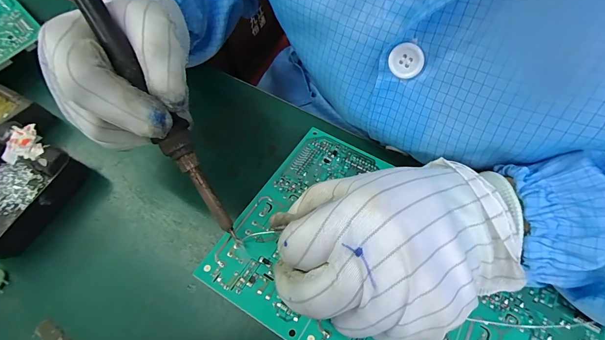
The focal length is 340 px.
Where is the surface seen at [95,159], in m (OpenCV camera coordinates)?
(-0.179, -0.009, 0.292)

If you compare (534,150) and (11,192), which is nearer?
(534,150)

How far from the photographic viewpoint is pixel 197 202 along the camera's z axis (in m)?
0.269

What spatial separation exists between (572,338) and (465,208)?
10.5 cm

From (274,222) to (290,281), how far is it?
0.044 m

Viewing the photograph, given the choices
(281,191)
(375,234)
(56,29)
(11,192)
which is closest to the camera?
(375,234)

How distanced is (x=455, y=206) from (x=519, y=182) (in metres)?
0.043

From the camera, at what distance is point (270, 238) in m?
0.220

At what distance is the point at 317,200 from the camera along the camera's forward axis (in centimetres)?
19.6

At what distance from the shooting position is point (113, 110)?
17.1 centimetres

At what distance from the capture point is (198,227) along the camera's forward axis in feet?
0.852

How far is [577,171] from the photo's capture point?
17.0 cm

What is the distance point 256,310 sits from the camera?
0.196 metres

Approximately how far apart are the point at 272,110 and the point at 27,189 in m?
0.218

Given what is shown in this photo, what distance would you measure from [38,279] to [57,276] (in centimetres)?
1.4

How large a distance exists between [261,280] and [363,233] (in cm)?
8.4

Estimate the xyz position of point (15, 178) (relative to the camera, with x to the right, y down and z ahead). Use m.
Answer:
(-0.247, 0.007, 0.290)

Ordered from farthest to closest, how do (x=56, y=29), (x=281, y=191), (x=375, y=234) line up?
(x=281, y=191), (x=56, y=29), (x=375, y=234)

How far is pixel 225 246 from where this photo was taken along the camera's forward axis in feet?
0.710

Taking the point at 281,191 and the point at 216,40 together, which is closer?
the point at 281,191

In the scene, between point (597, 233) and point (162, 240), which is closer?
point (597, 233)

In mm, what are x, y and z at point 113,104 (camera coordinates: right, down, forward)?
(-95, -33, 170)

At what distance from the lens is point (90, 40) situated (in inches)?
6.97
